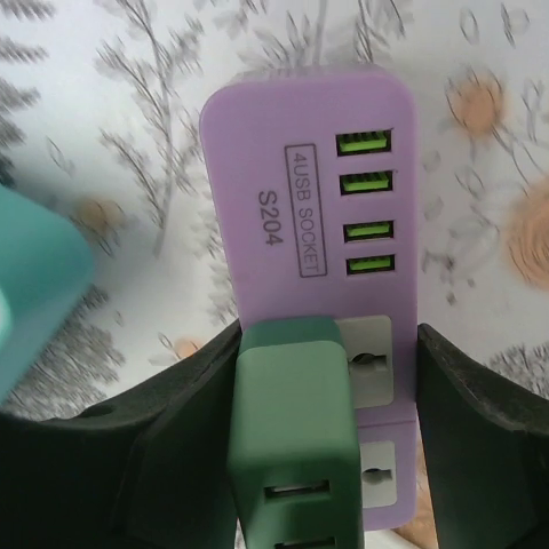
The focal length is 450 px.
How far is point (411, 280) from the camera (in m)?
0.12
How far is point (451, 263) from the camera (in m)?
0.16
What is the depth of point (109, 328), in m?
0.17
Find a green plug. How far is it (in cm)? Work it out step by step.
Pixel: (292, 423)
Opposite edges: (230, 437), (357, 432)
Size in pixels = sqrt((357 - 230)^2 + (437 - 432)^2) = 127 px
True size ≈ 2.7 cm
Distance from the camera = focal length * true size / size in pixels = 450 * 2.7 / 127 = 9.6 cm
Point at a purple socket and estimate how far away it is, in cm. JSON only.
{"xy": [305, 172], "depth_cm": 10.5}
